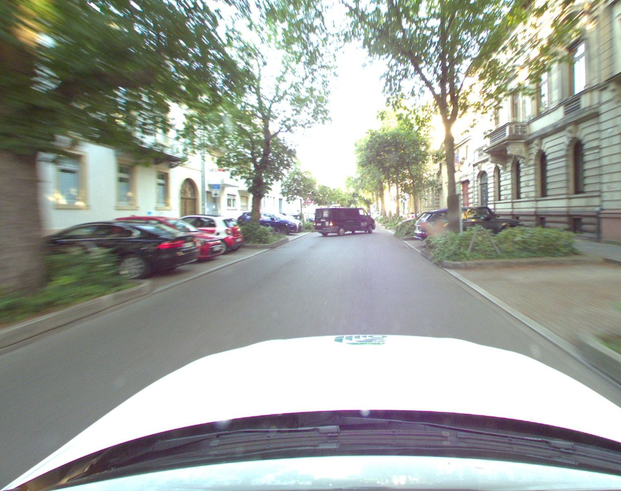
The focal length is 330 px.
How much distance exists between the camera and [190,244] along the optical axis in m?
9.33

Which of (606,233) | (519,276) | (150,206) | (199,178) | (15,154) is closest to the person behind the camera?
(15,154)

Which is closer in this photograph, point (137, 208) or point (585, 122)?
point (585, 122)

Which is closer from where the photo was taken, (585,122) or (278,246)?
(585,122)

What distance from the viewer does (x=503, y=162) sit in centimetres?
1760

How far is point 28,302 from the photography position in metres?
5.29

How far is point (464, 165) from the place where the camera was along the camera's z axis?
85.2 feet

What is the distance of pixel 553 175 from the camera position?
13132mm

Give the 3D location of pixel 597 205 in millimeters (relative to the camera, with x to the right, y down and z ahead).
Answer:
(10636, -1409, 10601)

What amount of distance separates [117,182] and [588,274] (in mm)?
17819

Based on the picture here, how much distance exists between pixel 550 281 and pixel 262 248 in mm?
11810

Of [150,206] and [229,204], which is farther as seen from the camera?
[229,204]

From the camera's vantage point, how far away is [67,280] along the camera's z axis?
5.82 metres

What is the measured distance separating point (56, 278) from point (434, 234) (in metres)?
9.85

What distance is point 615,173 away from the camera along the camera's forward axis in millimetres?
9435

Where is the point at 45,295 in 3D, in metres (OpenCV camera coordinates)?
(-3.88, 0.70, 5.60)

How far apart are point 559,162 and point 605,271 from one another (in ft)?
27.4

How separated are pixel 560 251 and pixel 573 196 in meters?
5.66

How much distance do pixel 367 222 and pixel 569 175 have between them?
13.6 meters

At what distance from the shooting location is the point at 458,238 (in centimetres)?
930

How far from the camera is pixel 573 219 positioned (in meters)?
12.2

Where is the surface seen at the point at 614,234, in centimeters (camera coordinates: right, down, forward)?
(1031, -32, 974)

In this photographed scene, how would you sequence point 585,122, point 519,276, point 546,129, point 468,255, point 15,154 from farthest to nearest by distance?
point 546,129, point 585,122, point 468,255, point 519,276, point 15,154
